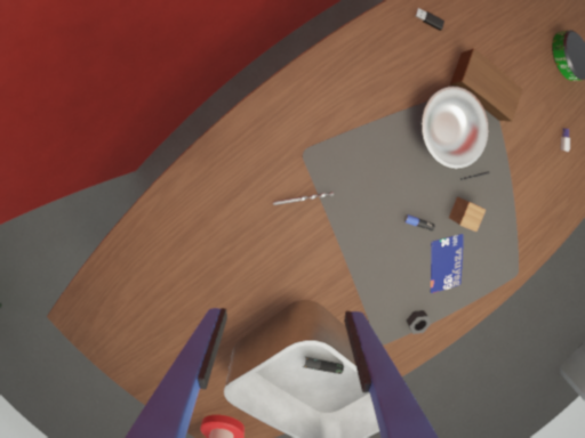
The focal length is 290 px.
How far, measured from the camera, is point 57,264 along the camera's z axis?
1197 mm

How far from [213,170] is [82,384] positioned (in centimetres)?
226.1

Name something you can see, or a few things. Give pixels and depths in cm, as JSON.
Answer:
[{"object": "nut", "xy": [421, 324], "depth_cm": 39.9}, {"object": "block", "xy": [466, 213], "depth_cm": 32.0}, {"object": "bin", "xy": [296, 387], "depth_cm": 44.0}, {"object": "battery", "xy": [419, 222], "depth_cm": 34.4}, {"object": "card", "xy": [446, 262], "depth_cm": 37.4}, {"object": "bowl", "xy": [454, 127], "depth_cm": 31.4}]

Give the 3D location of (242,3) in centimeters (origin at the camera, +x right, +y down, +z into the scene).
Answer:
(-10.7, -46.5, 50.2)

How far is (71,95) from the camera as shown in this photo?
34.5cm

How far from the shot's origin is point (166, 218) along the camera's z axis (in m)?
0.35

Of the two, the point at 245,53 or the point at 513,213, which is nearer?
the point at 513,213

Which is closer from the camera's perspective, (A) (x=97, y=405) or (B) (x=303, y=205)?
(B) (x=303, y=205)

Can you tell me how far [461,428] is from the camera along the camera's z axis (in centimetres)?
175.3

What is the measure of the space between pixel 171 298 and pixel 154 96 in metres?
0.52

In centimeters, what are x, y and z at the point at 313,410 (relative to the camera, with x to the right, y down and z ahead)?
(3.9, 35.6, 45.9)

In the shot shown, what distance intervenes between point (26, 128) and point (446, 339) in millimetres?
772

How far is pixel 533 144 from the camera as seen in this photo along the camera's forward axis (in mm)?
325

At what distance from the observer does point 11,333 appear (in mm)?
1381

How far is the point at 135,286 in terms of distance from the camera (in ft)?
1.24

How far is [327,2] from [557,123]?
85.8 centimetres

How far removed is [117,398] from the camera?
1.52 m

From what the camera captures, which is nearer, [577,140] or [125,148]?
[577,140]
